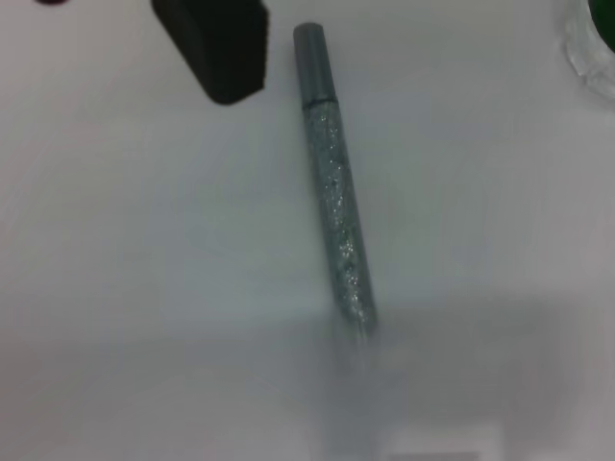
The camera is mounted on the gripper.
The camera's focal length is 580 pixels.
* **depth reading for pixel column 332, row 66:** 23.1 cm
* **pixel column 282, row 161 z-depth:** 22.2 cm
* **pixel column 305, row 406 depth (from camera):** 20.4 cm
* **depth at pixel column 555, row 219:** 22.0 cm
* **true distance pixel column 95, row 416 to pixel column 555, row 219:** 18.0 cm
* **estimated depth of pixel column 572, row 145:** 22.7 cm
